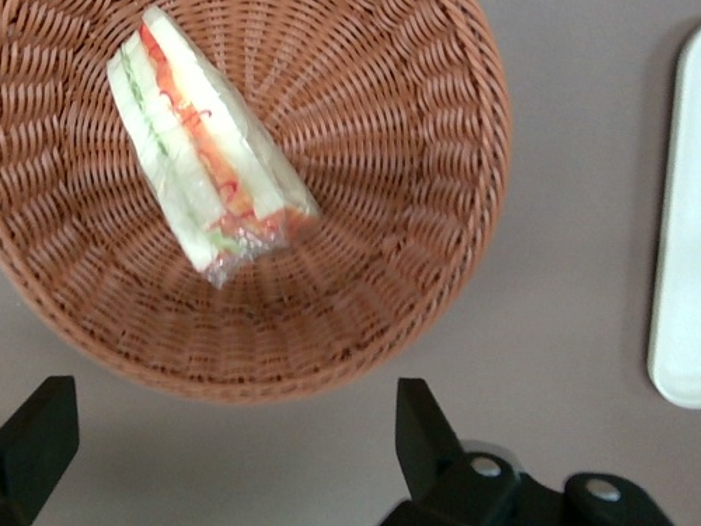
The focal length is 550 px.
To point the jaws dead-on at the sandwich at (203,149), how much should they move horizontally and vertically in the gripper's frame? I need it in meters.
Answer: left: 0.021 m, up: 0.066 m
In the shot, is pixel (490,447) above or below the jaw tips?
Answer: below
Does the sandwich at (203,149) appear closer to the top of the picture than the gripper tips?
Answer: yes
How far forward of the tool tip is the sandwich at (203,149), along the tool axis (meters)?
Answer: 0.087 m
